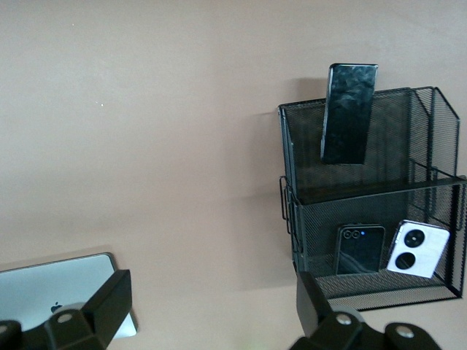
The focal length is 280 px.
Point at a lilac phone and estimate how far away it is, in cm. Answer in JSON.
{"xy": [415, 249], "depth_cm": 44.3}
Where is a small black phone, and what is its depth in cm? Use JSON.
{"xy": [360, 249], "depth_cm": 45.9}
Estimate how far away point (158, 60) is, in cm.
49.0
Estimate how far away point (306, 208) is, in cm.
43.2
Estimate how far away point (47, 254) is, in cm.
58.7
